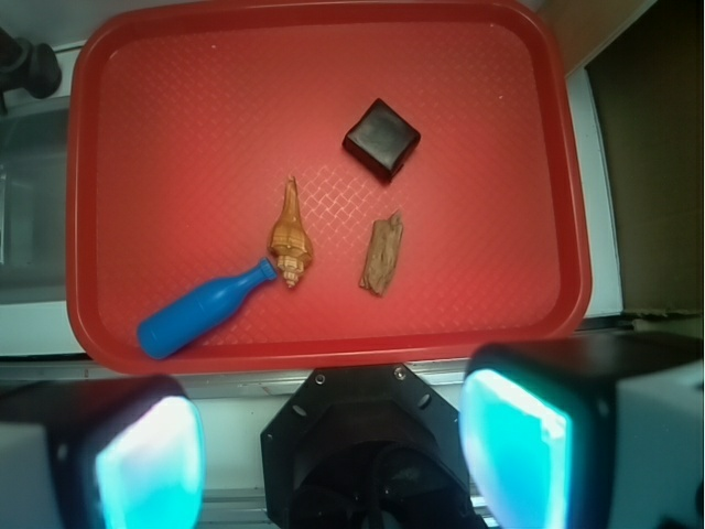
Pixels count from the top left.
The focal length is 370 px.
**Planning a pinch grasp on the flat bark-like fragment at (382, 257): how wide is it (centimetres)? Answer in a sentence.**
The flat bark-like fragment at (382, 257) is roughly 2.4cm across.

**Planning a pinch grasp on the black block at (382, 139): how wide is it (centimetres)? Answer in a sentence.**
The black block at (382, 139) is roughly 4.6cm across.

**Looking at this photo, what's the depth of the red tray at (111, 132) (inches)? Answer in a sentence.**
In camera coordinates, the red tray at (111, 132) has a depth of 11.3in.

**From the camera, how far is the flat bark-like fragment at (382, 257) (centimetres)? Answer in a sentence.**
In this image, the depth of the flat bark-like fragment at (382, 257) is roughly 27.5cm.

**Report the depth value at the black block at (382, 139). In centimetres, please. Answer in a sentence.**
Along the camera's viewing axis, the black block at (382, 139) is 27.1cm out.

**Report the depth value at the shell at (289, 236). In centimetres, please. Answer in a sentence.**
The shell at (289, 236) has a depth from the camera of 26.3cm.

